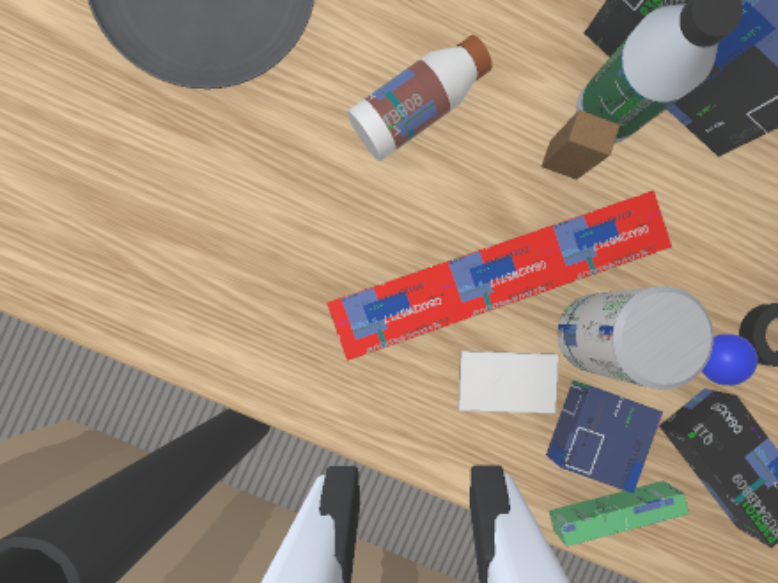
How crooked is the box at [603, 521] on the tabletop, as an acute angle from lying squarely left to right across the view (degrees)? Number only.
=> 13
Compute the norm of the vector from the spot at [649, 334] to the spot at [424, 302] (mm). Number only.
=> 149
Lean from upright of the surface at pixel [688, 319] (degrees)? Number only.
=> 90
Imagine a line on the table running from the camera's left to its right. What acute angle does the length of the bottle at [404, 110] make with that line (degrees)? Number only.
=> 36
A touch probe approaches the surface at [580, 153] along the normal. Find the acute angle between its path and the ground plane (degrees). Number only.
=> 1
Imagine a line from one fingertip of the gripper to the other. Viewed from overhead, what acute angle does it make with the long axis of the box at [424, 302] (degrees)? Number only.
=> 19
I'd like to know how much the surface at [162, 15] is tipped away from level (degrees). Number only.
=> 0
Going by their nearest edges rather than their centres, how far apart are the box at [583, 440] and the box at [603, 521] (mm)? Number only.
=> 13
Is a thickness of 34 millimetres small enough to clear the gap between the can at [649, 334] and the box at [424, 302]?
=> No.
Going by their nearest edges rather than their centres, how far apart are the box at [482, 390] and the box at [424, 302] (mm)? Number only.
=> 26
